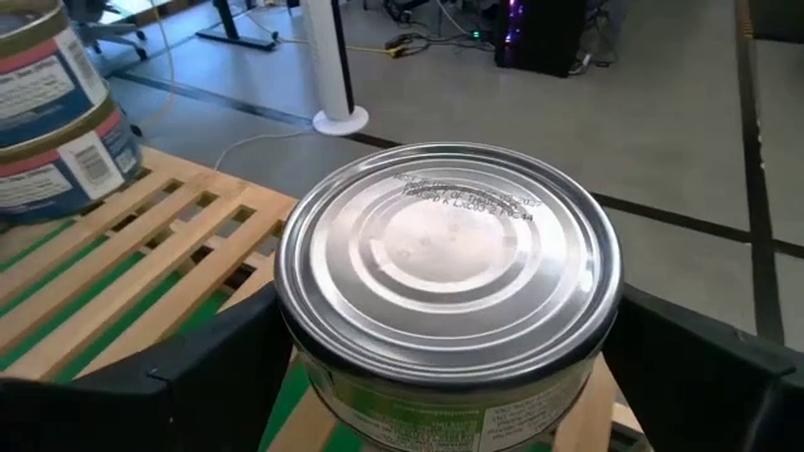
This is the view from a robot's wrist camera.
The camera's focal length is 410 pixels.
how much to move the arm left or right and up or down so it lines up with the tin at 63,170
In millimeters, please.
left 178, then up 13
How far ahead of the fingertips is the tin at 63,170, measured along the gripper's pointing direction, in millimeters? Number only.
97
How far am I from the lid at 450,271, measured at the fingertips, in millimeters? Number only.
23
